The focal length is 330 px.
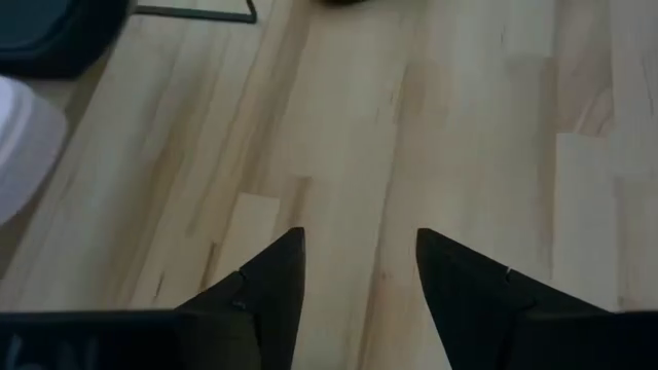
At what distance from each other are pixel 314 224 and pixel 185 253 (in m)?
0.12

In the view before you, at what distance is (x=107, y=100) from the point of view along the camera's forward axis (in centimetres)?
36.8

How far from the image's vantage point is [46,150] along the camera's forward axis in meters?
0.16

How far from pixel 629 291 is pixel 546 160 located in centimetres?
11.6

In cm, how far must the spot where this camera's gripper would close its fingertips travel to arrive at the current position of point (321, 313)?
18.6

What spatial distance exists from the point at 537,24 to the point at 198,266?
0.41 meters

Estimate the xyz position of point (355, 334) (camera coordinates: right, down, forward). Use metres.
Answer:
(0.019, 0.118, 0.266)

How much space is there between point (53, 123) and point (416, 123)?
10.53 inches

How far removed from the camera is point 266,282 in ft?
0.23

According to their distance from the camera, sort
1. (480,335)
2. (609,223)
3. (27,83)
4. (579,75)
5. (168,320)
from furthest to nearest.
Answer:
(579,75), (609,223), (27,83), (480,335), (168,320)

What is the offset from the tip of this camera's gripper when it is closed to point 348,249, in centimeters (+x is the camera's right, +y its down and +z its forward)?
(0.4, 3.4, 17.8)

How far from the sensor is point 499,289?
0.215ft

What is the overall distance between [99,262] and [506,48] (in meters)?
0.45

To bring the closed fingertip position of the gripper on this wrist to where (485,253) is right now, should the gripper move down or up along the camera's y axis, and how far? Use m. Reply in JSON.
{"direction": "down", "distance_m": 0.035}

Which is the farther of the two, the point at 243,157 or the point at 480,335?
the point at 243,157

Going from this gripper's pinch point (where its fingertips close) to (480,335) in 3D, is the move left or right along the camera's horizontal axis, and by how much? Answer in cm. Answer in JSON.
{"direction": "right", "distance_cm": 2.2}

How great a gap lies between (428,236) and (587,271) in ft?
0.79

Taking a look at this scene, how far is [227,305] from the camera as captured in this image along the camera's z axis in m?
0.06

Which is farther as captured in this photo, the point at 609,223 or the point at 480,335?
the point at 609,223

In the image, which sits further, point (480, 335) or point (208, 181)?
point (208, 181)

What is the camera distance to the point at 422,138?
30.9 centimetres

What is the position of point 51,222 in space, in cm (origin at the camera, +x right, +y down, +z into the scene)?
(-28.1, 3.5, 33.1)

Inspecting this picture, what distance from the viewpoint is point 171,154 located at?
33.7 centimetres

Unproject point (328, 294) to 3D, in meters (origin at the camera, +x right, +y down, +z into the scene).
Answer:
(-0.003, 0.089, 0.278)

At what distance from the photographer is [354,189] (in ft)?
0.99

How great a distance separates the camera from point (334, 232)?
0.961ft

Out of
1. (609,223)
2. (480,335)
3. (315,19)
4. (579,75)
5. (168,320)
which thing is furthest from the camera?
(315,19)
